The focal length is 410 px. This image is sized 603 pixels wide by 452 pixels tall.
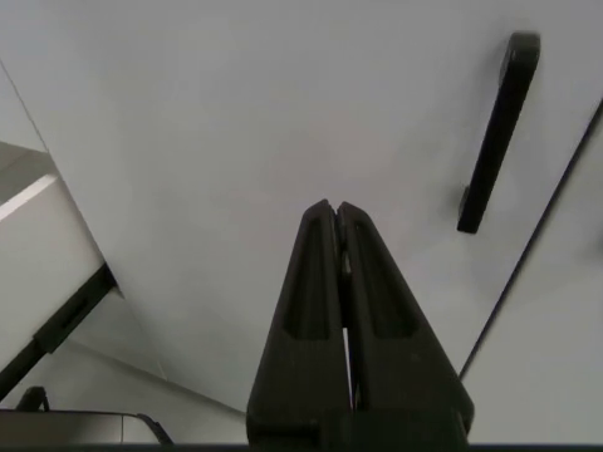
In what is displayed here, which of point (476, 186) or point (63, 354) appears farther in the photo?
point (63, 354)

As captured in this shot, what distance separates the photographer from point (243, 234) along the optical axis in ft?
1.090

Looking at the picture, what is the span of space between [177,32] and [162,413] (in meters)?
0.640

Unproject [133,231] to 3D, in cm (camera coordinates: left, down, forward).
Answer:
(16.2, 0.6, 39.3)

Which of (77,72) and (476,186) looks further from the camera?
(77,72)

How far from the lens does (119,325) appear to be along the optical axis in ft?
1.920

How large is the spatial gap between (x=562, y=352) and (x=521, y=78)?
0.228 metres

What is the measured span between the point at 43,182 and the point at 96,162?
9.5 cm

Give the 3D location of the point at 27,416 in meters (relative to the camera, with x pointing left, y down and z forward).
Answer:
(0.328, 0.227, 0.485)

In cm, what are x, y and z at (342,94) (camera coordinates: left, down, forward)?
(-2.2, -7.1, 22.0)

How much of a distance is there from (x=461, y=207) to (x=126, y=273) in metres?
0.373

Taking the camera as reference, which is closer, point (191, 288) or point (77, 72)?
point (77, 72)

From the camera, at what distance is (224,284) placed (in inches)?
15.53

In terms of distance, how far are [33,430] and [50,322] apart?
150mm

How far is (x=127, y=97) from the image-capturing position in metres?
0.279

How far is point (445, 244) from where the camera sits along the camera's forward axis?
0.265m

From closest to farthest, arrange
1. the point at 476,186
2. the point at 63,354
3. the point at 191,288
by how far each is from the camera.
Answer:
the point at 476,186
the point at 191,288
the point at 63,354

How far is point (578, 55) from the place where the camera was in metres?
0.170

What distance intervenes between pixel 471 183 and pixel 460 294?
114 mm

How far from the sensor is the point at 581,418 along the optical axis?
0.337m

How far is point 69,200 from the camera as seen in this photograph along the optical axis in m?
0.421

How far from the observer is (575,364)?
0.298 metres

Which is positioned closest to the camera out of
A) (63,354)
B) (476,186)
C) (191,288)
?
(476,186)
